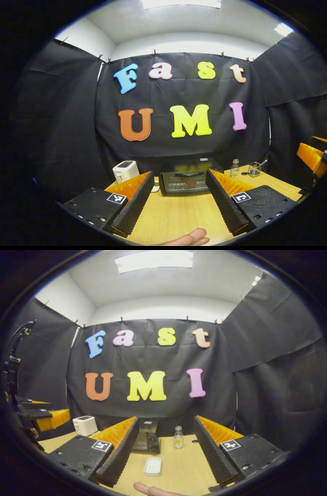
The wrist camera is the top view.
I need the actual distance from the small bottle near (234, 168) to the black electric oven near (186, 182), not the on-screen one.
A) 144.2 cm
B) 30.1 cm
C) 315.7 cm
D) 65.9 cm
B
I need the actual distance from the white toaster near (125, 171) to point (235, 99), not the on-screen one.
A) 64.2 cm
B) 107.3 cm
B
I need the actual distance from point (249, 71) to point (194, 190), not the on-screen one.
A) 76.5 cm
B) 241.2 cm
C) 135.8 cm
C
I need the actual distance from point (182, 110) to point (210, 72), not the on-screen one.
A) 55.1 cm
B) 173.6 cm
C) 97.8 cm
A
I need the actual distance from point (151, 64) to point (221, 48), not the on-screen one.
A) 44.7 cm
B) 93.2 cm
B
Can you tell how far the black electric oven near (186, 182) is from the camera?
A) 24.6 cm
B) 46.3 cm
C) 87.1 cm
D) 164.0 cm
B
